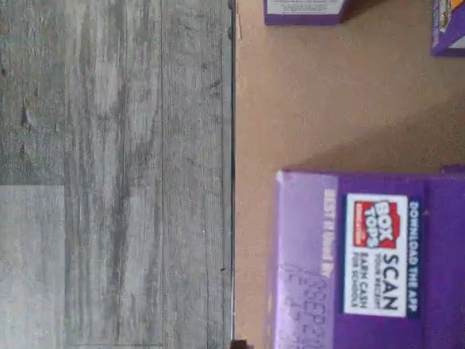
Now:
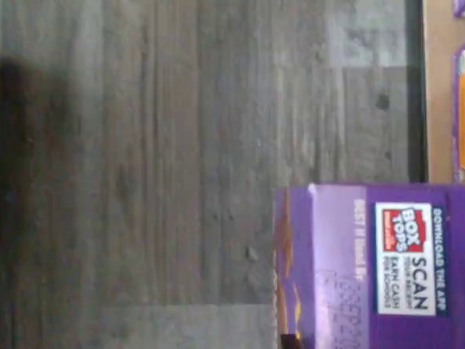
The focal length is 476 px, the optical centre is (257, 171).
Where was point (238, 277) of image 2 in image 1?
[11, 149]
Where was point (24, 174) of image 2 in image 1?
out of view
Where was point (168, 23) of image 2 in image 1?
out of view
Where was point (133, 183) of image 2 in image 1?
out of view
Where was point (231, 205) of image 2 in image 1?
[3, 54]
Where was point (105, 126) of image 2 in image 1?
out of view
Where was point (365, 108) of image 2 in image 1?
out of view
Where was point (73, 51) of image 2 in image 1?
out of view
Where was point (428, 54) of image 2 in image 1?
out of view
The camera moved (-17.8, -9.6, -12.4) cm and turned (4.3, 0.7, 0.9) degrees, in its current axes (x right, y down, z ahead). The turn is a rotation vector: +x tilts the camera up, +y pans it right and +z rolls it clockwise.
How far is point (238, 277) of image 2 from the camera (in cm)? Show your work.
Same point in image 1: (11, 149)
Lens distortion: small
Without the rotation = (11, 149) rotated by (-4.3, -0.7, -0.9) degrees = (4, 189)
Parallax in x = 4 - 238 = -234 px
Pixels from centre = 4 - 257 = -253 px
Depth = (focal length · move right - pixels from centre · move ahead) / parallax = (476 · (-17.8) - (-253) · (-12.4)) / (-234) = (-8472.8 - 3137.2) / (-234) = -11610 / (-234) = 49.6 cm
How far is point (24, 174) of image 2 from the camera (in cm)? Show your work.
Same point in image 1: out of view, so can't triangulate
Estimated depth ≈ 50.9 cm
